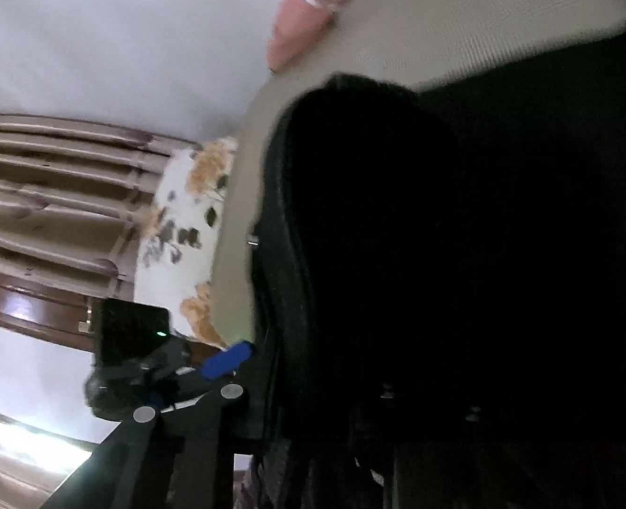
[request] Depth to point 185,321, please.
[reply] 70.9 centimeters
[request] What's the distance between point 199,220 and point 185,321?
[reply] 27.6 centimeters
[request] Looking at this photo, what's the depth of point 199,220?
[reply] 72.5 centimeters
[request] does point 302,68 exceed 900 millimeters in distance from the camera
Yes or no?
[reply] no
